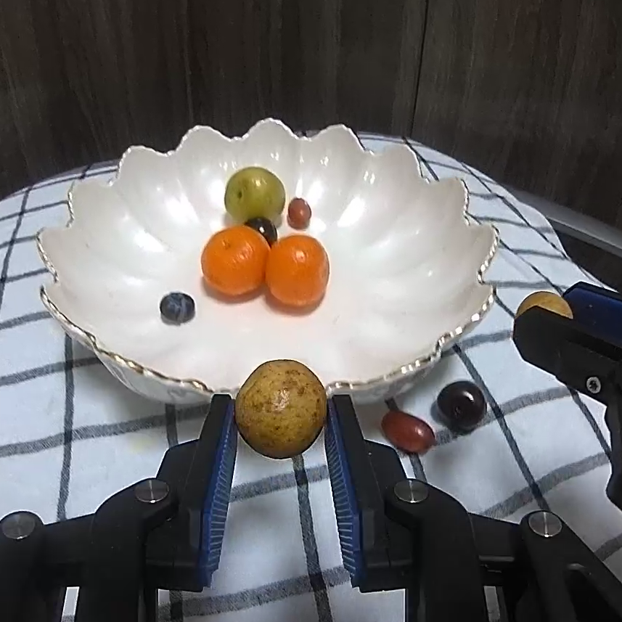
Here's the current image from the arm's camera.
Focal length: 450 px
Q1. Tell me which is smaller in real life, the green fruit seen at 255,191 or the speckled yellow-brown fruit seen at 279,408.
A1. speckled yellow-brown fruit

Q2. what's the camera-frame offset from the green fruit seen at 255,191 to the white scalloped bowl seen at 400,237 (left/right, up/down, forward/back)? In cm, please.
A2. 11.0 to the right, 3.4 down and 0.1 forward

Q3. To reach the speckled yellow fruit seen at 541,300, does the speckled yellow-brown fruit seen at 279,408 need to go left or right, judging by the image?
A3. right

Q4. In the image, to move the speckled yellow-brown fruit seen at 279,408 to the speckled yellow fruit seen at 541,300, is the direction down or up?
A4. up

Q5. right or left: where does the blueberry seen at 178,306 have to go to get to the speckled yellow-brown fruit seen at 279,408?
A5. right

